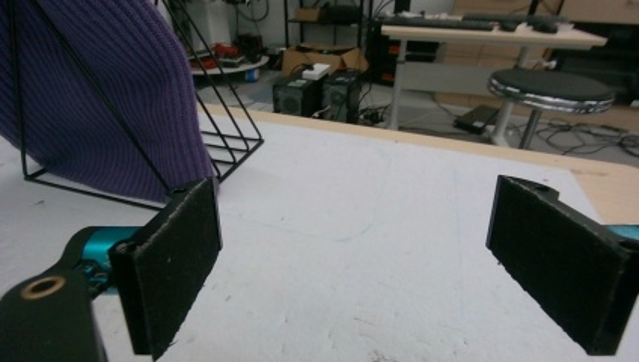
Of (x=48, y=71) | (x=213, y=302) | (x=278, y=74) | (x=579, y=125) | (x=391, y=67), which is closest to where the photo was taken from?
(x=213, y=302)

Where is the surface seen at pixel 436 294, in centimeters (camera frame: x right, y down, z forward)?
(7.9, 7.7, 22.0)

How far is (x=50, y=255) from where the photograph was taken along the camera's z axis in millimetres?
245

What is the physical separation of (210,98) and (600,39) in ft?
7.551

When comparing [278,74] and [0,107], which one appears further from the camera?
[278,74]

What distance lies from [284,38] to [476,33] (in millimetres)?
2441

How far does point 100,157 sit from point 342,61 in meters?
2.390

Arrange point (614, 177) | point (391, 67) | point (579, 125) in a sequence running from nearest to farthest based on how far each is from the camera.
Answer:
point (614, 177) < point (579, 125) < point (391, 67)

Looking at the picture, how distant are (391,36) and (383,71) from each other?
161.8 centimetres

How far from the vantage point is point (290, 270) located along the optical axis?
0.777 feet

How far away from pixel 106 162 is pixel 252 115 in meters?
0.270

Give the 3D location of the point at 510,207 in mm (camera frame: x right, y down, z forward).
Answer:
(54, 8, 93)

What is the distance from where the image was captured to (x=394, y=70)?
2.794 m

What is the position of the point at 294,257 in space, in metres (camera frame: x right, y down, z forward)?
(-0.019, 0.058, 0.248)

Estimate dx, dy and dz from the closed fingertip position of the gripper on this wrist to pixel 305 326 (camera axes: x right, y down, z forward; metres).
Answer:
(-0.018, 0.083, 0.087)

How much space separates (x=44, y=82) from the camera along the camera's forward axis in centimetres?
26.6

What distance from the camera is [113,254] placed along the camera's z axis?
6.0cm

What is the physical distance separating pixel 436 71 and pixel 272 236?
5.696 ft

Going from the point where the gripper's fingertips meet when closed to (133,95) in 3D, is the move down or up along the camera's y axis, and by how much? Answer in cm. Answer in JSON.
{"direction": "up", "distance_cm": 7.4}

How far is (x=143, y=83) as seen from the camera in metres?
0.250

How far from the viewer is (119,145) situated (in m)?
0.300

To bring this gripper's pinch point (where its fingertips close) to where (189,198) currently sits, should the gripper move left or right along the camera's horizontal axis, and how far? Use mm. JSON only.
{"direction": "left", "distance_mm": 42}

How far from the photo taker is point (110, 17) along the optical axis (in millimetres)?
215

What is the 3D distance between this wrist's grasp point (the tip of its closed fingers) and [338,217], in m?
0.178

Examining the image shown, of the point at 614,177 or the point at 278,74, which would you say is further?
the point at 278,74

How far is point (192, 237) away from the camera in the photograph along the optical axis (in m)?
0.083

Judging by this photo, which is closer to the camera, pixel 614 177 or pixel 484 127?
pixel 614 177
